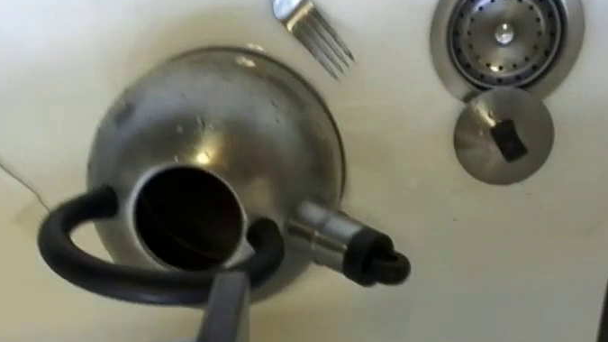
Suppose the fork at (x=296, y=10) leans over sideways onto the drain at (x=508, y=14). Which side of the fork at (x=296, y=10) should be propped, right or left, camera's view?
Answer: right
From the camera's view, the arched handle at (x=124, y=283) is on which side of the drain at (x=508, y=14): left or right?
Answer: left
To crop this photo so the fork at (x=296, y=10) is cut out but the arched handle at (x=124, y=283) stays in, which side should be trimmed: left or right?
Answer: right
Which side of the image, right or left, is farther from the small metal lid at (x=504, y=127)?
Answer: left
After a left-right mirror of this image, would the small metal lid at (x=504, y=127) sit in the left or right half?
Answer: left
